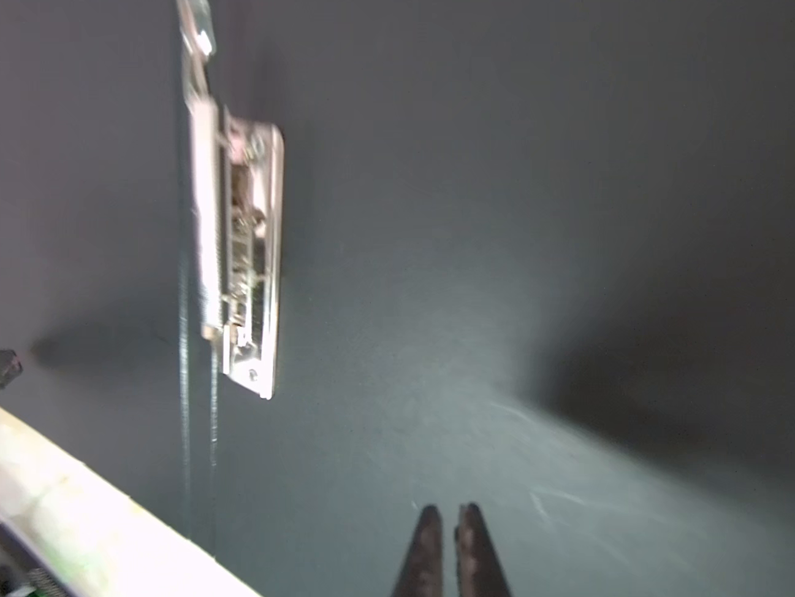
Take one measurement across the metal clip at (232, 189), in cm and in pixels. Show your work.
Physical span ≈ 3.0 cm
Edge pixels: (192, 193), (281, 186)
Span in pixels = √((281 − 192)² + (193 − 186)²) = 89 px
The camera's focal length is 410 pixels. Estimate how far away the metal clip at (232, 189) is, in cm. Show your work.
Distance from the camera = focal length × physical span ÷ span in pixels = 410 × 3.0 ÷ 89 = 13.8 cm
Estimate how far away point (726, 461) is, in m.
0.104
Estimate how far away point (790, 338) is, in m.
0.093
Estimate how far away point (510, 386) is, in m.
0.125
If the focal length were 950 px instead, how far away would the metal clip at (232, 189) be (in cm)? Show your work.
Distance from the camera = focal length × physical span ÷ span in pixels = 950 × 3.0 ÷ 89 = 32.0 cm
